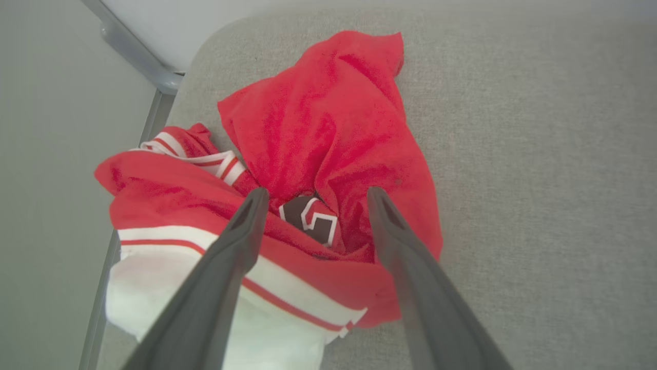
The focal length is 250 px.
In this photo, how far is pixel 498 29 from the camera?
0.230m

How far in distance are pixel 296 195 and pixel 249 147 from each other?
0.050 meters

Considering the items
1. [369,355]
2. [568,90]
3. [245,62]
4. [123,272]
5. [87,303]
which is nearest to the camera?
[123,272]

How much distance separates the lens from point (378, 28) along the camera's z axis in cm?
24.8

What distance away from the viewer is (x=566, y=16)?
230 millimetres

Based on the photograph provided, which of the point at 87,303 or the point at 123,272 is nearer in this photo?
the point at 123,272

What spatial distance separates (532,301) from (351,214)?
0.126 metres

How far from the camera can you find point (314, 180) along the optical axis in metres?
0.164

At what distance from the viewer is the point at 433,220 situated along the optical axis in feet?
0.503

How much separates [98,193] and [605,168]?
71.7 cm

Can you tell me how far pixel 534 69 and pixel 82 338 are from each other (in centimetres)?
78.8

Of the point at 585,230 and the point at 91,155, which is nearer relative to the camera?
the point at 585,230

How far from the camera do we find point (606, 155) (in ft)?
0.566

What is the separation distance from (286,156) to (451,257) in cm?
12.9

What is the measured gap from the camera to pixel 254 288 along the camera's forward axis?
0.372 ft

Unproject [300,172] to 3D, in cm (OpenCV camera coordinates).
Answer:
(-1.7, -0.3, 16.4)

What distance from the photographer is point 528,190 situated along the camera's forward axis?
0.172 m

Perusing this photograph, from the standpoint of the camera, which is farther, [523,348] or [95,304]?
[95,304]

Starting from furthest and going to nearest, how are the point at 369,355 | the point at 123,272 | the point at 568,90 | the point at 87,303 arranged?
the point at 87,303 → the point at 568,90 → the point at 369,355 → the point at 123,272

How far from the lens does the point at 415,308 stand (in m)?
0.063

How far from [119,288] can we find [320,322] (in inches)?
4.22

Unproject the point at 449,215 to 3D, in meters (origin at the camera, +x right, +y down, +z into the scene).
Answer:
(0.086, 0.027, 0.174)

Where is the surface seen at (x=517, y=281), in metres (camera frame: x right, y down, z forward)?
(0.122, 0.067, 0.156)
